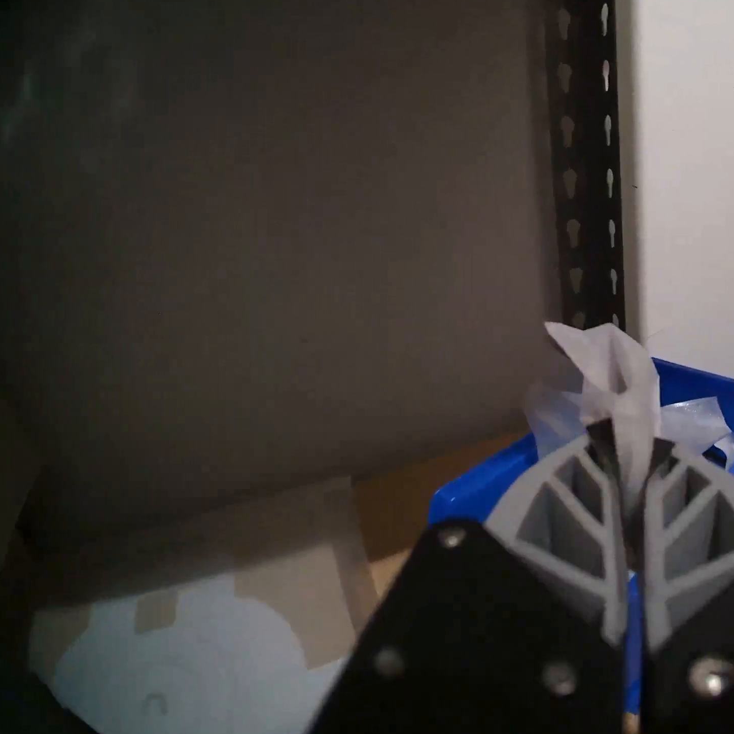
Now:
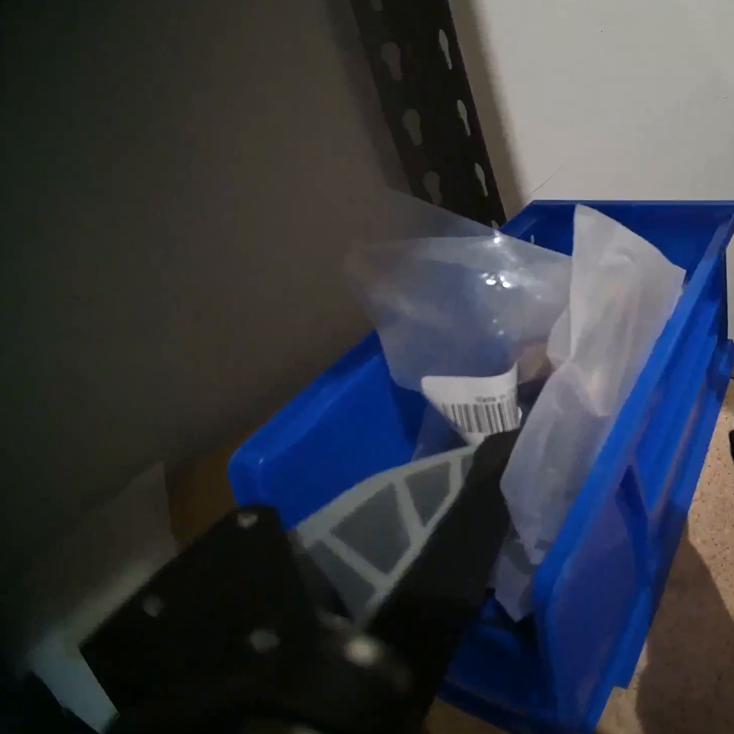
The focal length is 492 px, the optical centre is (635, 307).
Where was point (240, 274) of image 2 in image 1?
[430, 356]
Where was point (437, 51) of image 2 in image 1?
[605, 233]
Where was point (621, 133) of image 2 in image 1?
[730, 300]
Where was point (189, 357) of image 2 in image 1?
[375, 405]
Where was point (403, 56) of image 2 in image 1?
[581, 231]
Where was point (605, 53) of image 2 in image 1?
[729, 237]
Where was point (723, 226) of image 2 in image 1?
out of view
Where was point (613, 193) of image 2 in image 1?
[714, 346]
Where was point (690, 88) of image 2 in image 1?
out of view
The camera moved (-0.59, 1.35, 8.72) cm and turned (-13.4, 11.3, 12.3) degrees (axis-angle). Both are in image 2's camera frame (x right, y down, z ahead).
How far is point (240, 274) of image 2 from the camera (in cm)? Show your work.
Match in image 1: (430, 356)
Lens distortion: too large to triangulate
Estimated depth ≈ 23.7 cm
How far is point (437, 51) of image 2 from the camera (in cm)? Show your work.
Match in image 1: (605, 233)
Lens distortion: too large to triangulate
Estimated depth ≈ 25.7 cm
